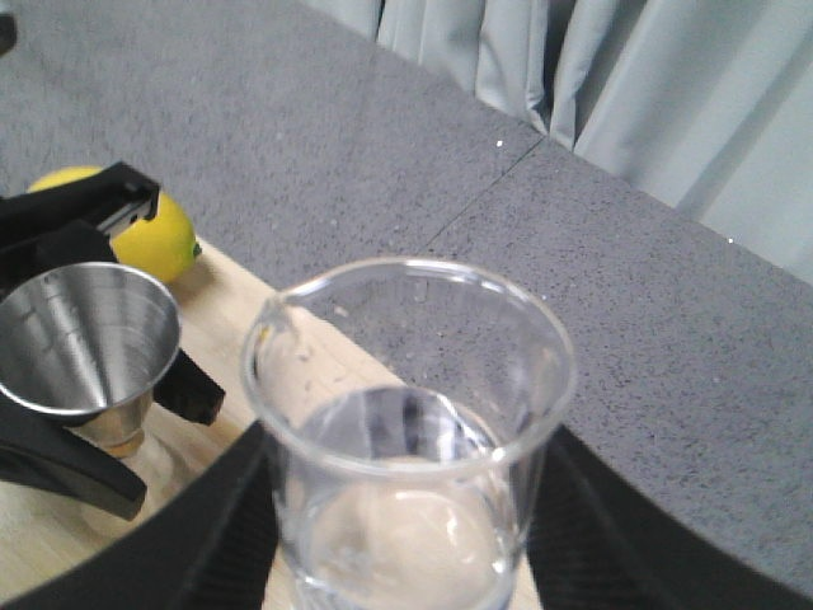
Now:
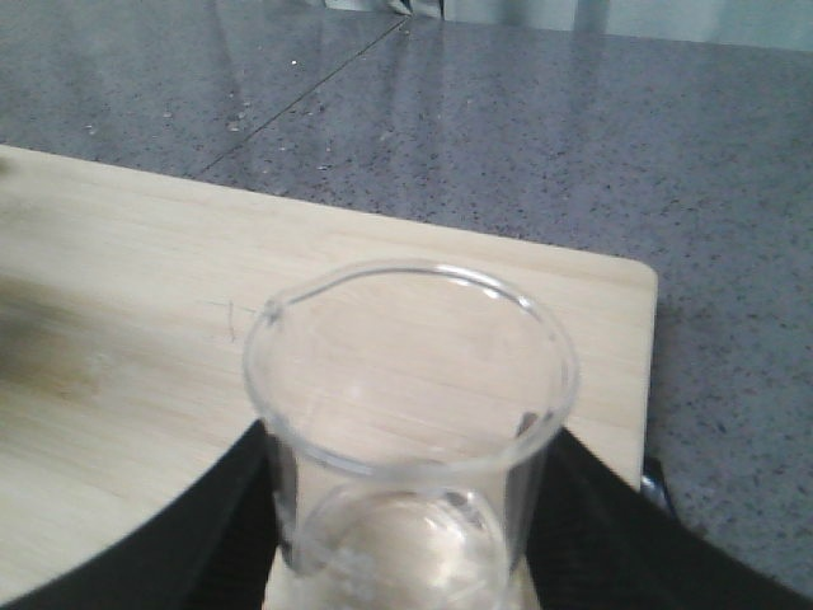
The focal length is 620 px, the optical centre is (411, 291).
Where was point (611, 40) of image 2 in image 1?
[708, 234]
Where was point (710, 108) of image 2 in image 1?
[758, 363]
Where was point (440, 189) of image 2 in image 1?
hidden
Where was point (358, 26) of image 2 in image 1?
[500, 136]
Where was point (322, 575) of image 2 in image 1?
moved
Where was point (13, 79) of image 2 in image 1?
[208, 122]
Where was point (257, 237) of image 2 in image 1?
hidden
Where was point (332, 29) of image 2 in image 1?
[476, 136]
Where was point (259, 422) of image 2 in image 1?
on the gripper
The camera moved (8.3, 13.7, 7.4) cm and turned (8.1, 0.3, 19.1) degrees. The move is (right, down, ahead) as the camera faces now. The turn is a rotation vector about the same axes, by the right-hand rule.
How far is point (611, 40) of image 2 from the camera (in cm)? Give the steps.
Same point in image 1: (708, 234)
Lens distortion: small
With the camera's turn undone = (708, 234) rotated by (-8.1, -0.3, -19.1) degrees = (680, 228)
Shift in y = 228 − 40 = 188 px
Pixels from centre = 228 − 291 = -63 px
Depth = (focal length × move down − pixels from centre × move ahead) / shift = (620 × 13.7 − (-63) × 7.4) / 188 = (8494 − (-466.2)) / 188 = 8960.2 / 188 = 47.7 cm
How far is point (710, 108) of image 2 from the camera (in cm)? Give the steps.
Same point in image 1: (758, 363)
Lens distortion: small
With the camera's turn undone = (758, 363) rotated by (-8.1, -0.3, -19.1) degrees = (777, 332)
Shift in y = 332 − 108 = 224 px
Pixels from centre = 332 − 291 = 41 px
Depth = (focal length × move down − pixels from centre × move ahead) / shift = (620 × 13.7 − 41 × 7.4) / 224 = (8494 − 303.4) / 224 = 8190.6 / 224 = 36.6 cm
